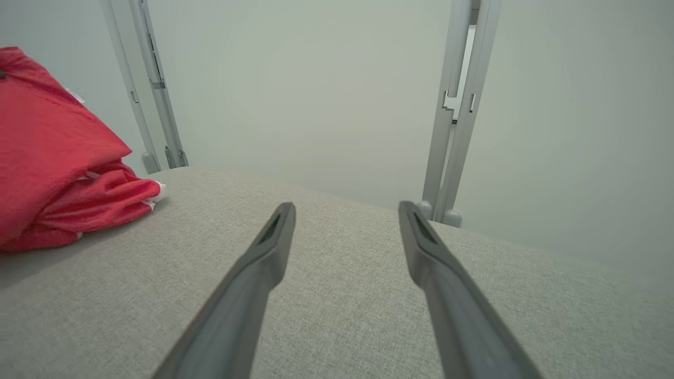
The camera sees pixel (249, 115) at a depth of 32.5 inches.
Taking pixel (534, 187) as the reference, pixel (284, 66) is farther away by 7.1 inches.
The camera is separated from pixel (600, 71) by 15.9 inches.
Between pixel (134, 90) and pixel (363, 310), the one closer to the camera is pixel (363, 310).
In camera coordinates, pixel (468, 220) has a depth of 24.0 inches.
